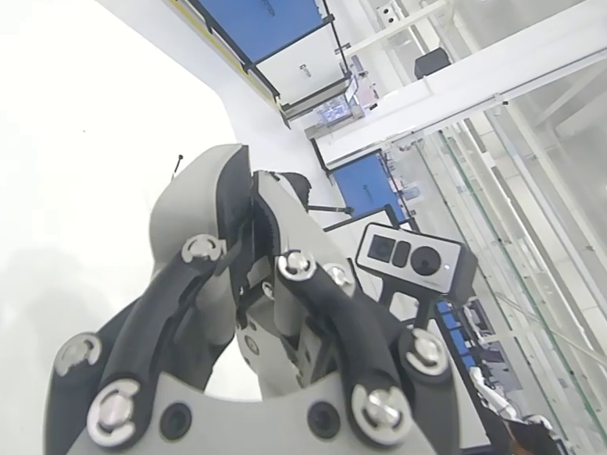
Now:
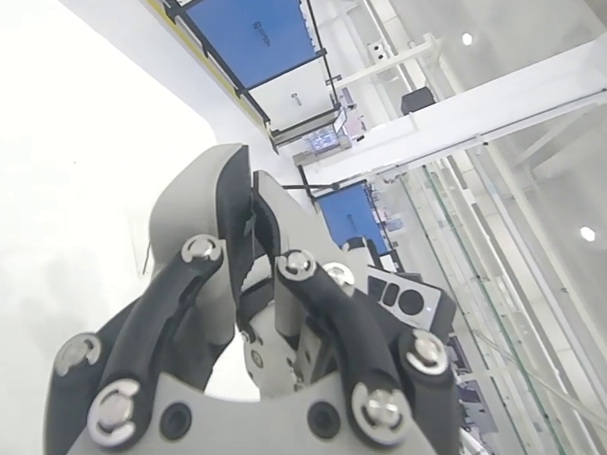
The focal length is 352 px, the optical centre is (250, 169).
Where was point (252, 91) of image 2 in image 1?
[260, 65]
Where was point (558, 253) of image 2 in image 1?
[583, 211]
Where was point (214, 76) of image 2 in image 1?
[220, 51]
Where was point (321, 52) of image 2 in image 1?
[328, 19]
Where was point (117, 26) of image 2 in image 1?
[117, 6]
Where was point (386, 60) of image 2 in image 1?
[396, 23]
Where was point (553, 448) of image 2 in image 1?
[580, 404]
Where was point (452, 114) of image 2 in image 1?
[469, 75]
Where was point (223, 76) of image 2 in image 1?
[229, 52]
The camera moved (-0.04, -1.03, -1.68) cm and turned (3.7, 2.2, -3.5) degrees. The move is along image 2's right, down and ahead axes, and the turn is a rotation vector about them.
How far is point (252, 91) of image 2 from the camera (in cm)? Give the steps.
Match in image 1: (260, 65)
Lens distortion: small
With the camera's turn undone = (260, 65) rotated by (-3.7, -2.2, 3.5) degrees = (252, 90)
Parallax in y = 90 − 91 = -1 px, too small to triangulate
Depth by eye ≈ 336.5 cm
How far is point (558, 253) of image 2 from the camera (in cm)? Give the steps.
Match in image 1: (583, 211)
Lens distortion: small
With the camera's turn undone = (583, 211) rotated by (-3.7, -2.2, 3.5) degrees = (558, 252)
Parallax in y = 252 − 253 = -1 px, too small to triangulate
Depth by eye ≈ 398.8 cm
